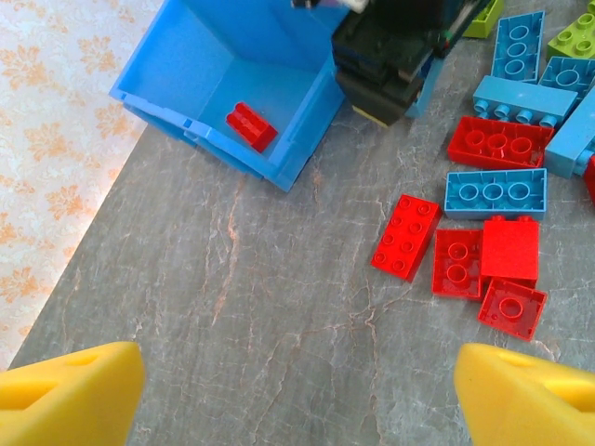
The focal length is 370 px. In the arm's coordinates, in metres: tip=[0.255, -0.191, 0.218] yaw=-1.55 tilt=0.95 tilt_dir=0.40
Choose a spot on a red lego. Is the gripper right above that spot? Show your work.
Red lego: pixel (403, 243)
Going straight down, the gripper lands at: (439, 371)
Error right in the picture ≈ -0.008 m
Error up in the picture ≈ 0.092 m
Picture right, in the arm's axes = (cos(yaw), sin(yaw)) = (cos(-1.55), sin(-1.55)) = (0.021, -1.000)
Picture up, in the arm's axes = (-sin(yaw), cos(yaw)) = (1.000, 0.021)
Move = error right × picture right + error up × picture up = -0.008 × (0.021, -1.000) + 0.092 × (1.000, 0.021) = (0.092, 0.010) m
Target = tip + move = (0.255, -0.191) + (0.092, 0.010) = (0.347, -0.181) m
Distance to move = √(0.092² + 0.010²) = 0.093 m
Lined up (within 0.02 m)? 0.093 ≥ 0.02, so no
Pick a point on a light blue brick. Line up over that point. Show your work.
Light blue brick: pixel (482, 194)
Going straight down, the gripper lands at: (439, 371)
Error right in the picture ≈ 0.053 m
Error up in the picture ≈ 0.121 m
Picture right, in the arm's axes = (cos(yaw), sin(yaw)) = (cos(-1.55), sin(-1.55)) = (0.021, -1.000)
Picture up, in the arm's axes = (-sin(yaw), cos(yaw)) = (1.000, 0.021)
Move = error right × picture right + error up × picture up = 0.053 × (0.021, -1.000) + 0.121 × (1.000, 0.021) = (0.122, -0.050) m
Target = tip + move = (0.255, -0.191) + (0.122, -0.050) = (0.377, -0.241) m
Distance to move = √(0.122² + (-0.050)²) = 0.132 m
Lined up before the move (within 0.02 m)? 0.132 ≥ 0.02, so no
